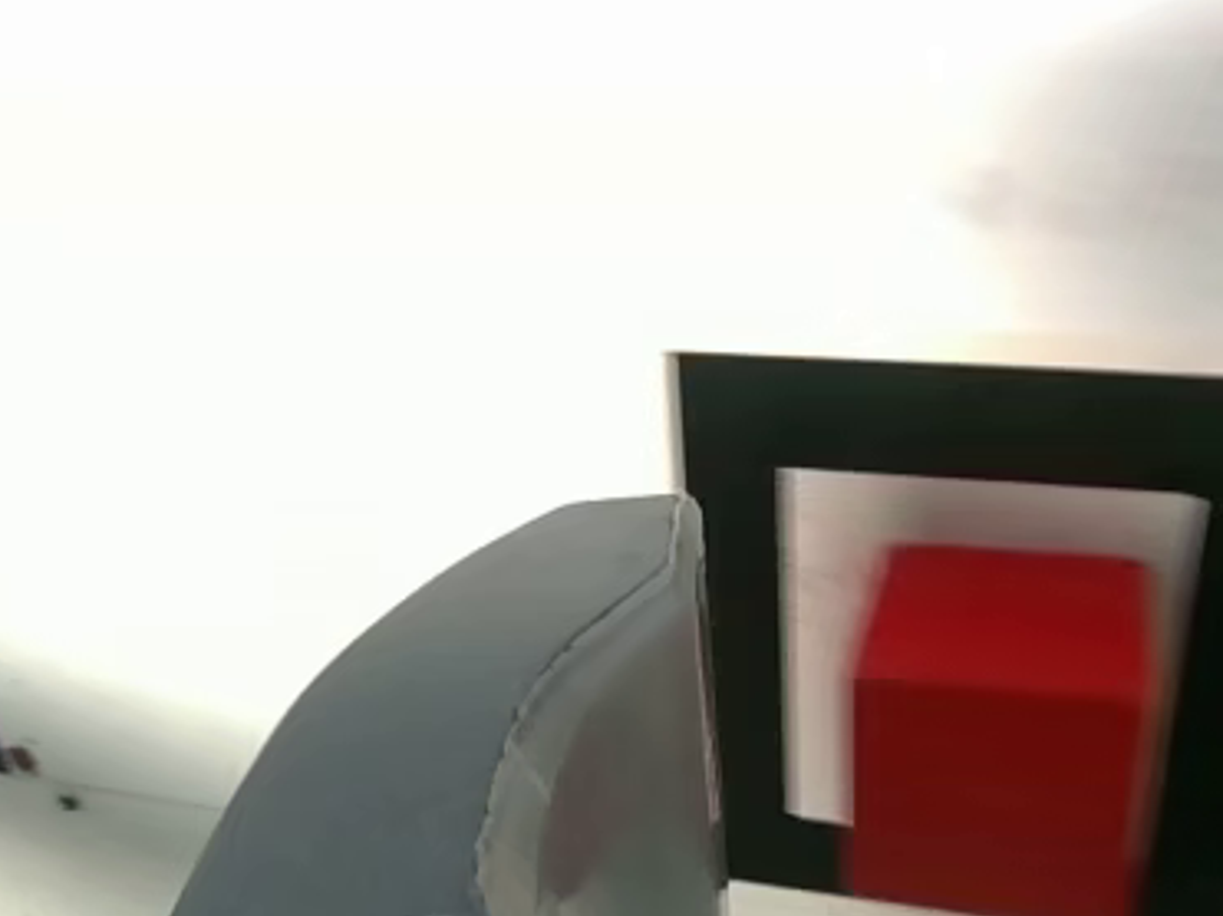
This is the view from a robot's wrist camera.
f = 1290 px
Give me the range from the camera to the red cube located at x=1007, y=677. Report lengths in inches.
6.6 inches

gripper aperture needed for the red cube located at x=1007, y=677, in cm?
3.7 centimeters

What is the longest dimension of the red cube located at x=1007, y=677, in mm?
54 millimeters

